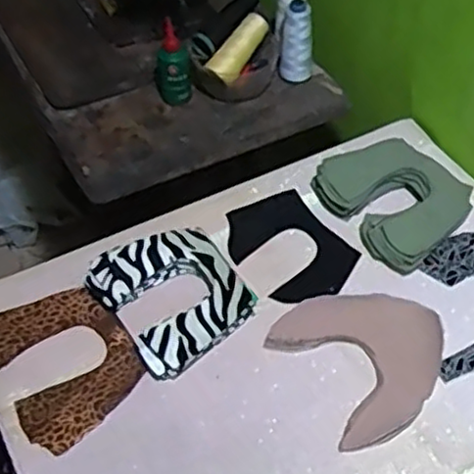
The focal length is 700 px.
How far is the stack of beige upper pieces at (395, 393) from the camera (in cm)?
70.8
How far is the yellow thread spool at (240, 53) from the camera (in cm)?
95.7
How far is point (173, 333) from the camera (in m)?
0.722
